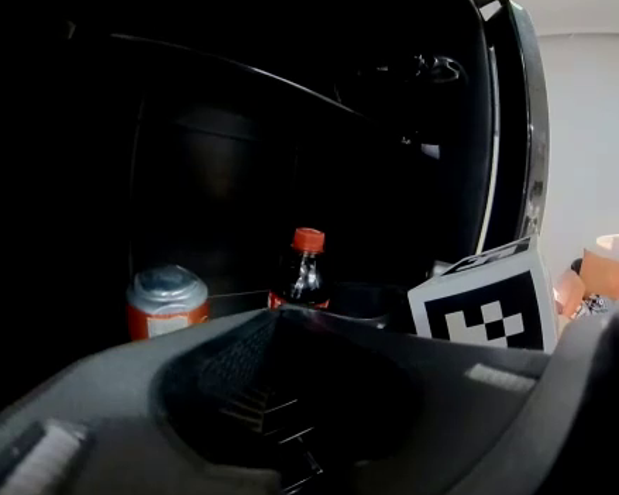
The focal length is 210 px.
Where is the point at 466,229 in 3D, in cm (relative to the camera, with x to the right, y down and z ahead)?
(16.1, -1.3, 19.8)

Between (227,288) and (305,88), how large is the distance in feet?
1.21

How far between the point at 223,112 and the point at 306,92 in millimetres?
231

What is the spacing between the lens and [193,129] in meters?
0.26

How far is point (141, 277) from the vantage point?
0.435 feet

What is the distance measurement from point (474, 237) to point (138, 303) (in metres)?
0.30

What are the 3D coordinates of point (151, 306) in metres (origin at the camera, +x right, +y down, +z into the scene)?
(-0.104, 0.044, 0.121)

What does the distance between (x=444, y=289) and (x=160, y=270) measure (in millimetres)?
192

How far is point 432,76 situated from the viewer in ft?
0.52

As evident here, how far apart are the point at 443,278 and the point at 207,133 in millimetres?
348

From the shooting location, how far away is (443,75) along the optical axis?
156mm

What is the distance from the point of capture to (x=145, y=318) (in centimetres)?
11.9

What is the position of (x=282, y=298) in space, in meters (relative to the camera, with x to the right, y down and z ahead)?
(-0.025, 0.050, 0.206)

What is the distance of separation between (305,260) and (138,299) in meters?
0.14

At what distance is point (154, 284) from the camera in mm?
131

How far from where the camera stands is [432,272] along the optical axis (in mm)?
152

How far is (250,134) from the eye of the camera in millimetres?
321

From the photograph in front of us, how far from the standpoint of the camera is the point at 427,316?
0.367ft
